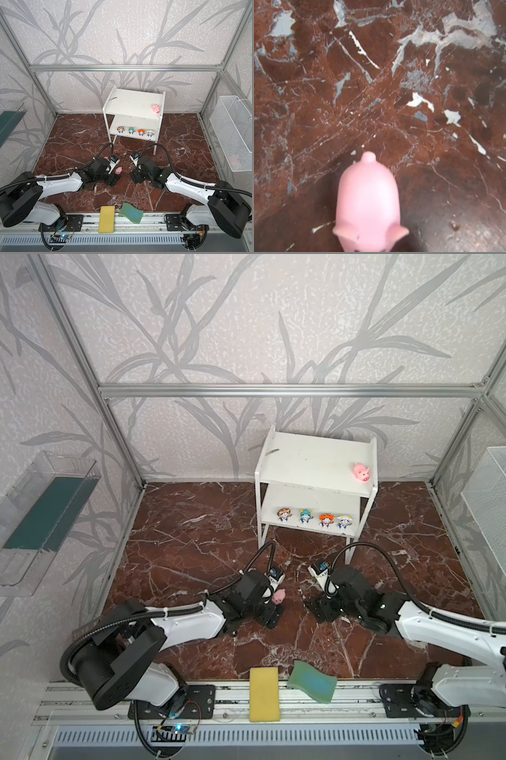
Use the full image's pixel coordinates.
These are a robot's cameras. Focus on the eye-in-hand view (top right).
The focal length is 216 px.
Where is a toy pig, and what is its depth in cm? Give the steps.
Location: (367, 212)
Edge pixels: (335, 217), (399, 201)
Apparent size = sqrt((399 - 335)**2 + (217 - 201)**2) = 66 px
True size ~ 3.1 cm
Distance from the camera = focal length * true size / apparent size = 216 * 3.1 / 66 = 10.1 cm
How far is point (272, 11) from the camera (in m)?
0.15
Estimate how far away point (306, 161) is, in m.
0.12
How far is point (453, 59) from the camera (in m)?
0.14
